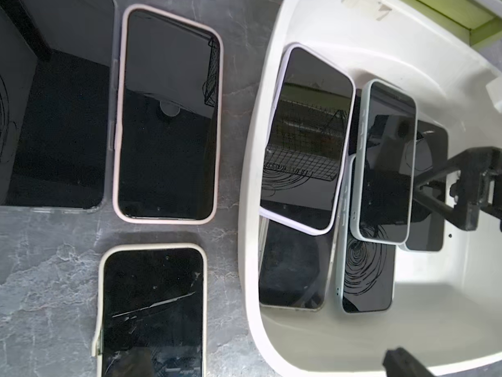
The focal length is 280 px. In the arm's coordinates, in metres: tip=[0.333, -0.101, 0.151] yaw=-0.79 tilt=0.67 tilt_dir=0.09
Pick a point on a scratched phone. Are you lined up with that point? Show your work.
Scratched phone: pixel (152, 288)
Going straight down, the gripper lands at: (189, 279)
Error right in the image ≈ -0.027 m
Error up in the image ≈ -0.003 m
Image right, in the arm's axes = (cos(yaw), sin(yaw)) = (cos(-0.79), sin(-0.79)) = (0.704, -0.710)
Image up, in the arm's axes = (-sin(yaw), cos(yaw)) = (0.710, 0.704)
Move = error right · image right + error up · image up = -0.027 · (0.704, -0.710) + (-0.003) · (0.710, 0.704) = (-0.021, 0.017) m
Goal = tip + move = (0.333, -0.101) + (-0.021, 0.017) = (0.312, -0.084) m
Distance to move = √((-0.021)² + 0.017²) = 0.027 m
Lined up (within 0.02 m)? 0.027 ≥ 0.02, so no
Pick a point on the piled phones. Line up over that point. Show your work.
Piled phones: pixel (304, 139)
Going straight down, the gripper lands at: (189, 279)
Error right in the image ≈ 0.091 m
Error up in the image ≈ 0.107 m
Image right, in the arm's axes = (cos(yaw), sin(yaw)) = (cos(-0.79), sin(-0.79)) = (0.704, -0.710)
Image up, in the arm's axes = (-sin(yaw), cos(yaw)) = (0.710, 0.704)
Move = error right · image right + error up · image up = 0.091 · (0.704, -0.710) + 0.107 · (0.710, 0.704) = (0.140, 0.011) m
Goal = tip + move = (0.333, -0.101) + (0.140, 0.011) = (0.473, -0.090) m
Distance to move = √(0.140² + 0.011²) = 0.140 m
Lined up before moving (within 0.02 m)? 0.140 ≥ 0.02, so no
